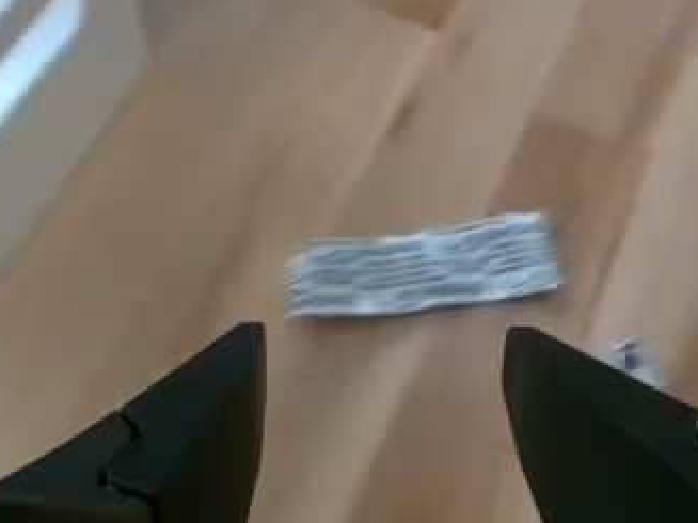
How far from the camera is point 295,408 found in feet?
0.69

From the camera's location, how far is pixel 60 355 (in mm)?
216

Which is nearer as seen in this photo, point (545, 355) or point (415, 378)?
point (545, 355)

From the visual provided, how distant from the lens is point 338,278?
0.717 feet

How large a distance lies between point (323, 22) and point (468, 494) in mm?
179

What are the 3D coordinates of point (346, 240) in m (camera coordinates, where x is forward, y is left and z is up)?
(0.228, 0.001, 0.007)

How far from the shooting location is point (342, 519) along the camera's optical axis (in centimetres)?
19.7

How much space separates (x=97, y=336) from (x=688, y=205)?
0.20 meters

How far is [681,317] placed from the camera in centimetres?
22.0

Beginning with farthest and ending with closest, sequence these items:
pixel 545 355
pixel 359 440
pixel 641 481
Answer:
pixel 359 440
pixel 545 355
pixel 641 481

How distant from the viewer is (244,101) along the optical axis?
0.832ft

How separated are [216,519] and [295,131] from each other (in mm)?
186

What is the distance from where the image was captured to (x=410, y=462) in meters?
0.20

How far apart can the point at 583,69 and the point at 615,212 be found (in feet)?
0.20

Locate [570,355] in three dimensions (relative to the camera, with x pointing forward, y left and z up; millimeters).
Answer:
(94, -30, -13)

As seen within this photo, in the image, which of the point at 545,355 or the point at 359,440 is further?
the point at 359,440

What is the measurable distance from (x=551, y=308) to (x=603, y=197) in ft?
0.15

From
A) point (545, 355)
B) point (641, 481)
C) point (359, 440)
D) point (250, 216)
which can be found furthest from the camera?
point (250, 216)

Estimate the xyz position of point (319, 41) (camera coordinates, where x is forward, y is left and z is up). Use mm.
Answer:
(264, 12, 85)

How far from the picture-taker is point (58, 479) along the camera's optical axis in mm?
60

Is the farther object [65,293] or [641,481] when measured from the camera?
[65,293]

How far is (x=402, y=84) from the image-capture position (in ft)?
0.84

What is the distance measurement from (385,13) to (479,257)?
10.9 cm
